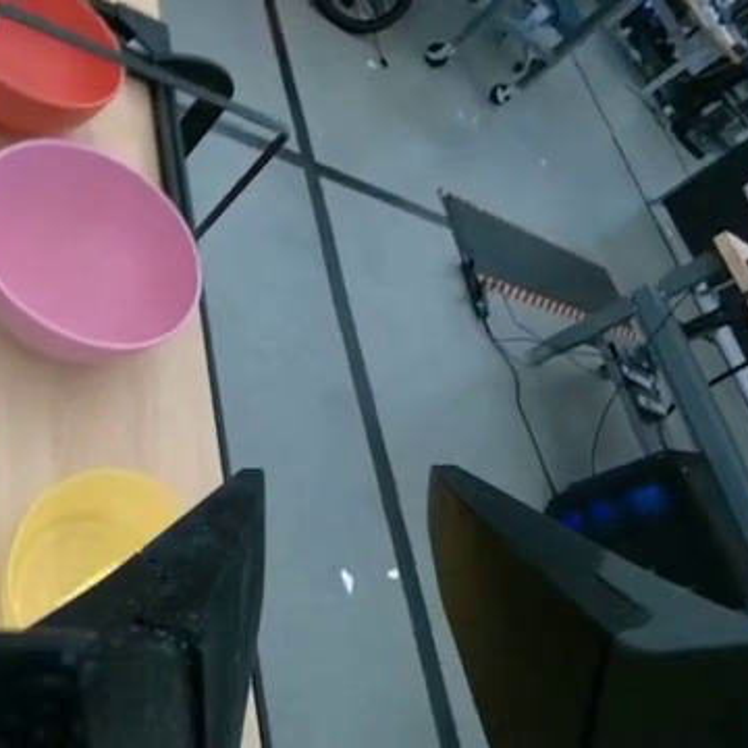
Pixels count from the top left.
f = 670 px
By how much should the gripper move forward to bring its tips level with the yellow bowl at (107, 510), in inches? 9.7
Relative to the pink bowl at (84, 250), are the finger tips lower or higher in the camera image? lower
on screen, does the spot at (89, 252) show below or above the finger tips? above
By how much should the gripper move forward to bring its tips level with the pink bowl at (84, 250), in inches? 14.6
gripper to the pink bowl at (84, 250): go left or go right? left
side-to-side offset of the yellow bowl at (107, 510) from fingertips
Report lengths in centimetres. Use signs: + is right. -11.3
